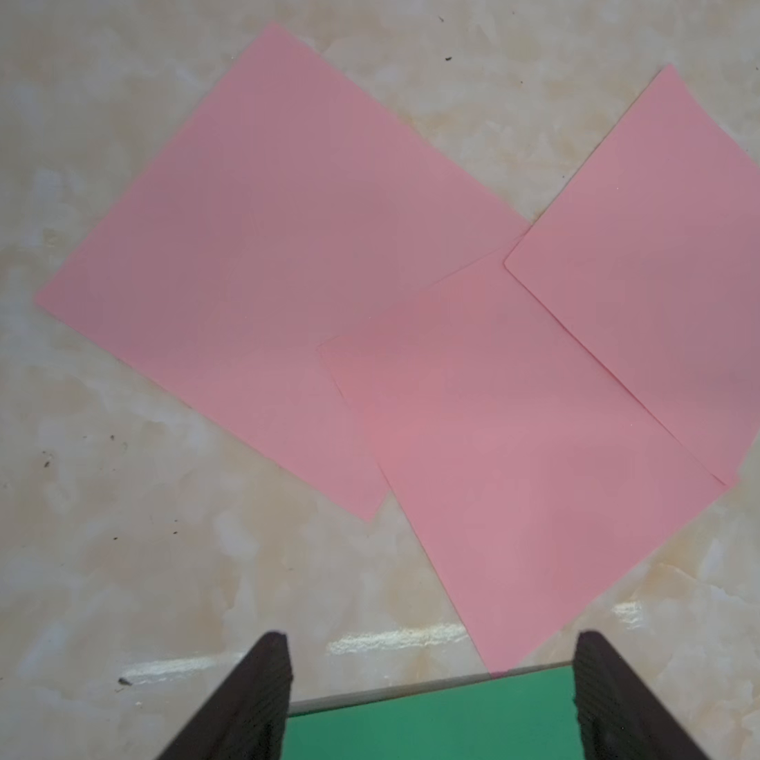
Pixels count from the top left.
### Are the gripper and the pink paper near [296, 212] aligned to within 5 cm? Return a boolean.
False

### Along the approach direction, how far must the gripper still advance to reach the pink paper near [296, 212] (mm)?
About 204 mm.

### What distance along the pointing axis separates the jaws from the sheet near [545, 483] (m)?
About 0.151 m.

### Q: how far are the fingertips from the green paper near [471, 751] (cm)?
About 18.2 cm.

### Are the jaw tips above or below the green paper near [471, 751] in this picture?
Above.

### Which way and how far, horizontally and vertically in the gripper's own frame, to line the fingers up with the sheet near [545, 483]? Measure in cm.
6.2 cm right, 7.1 cm down.

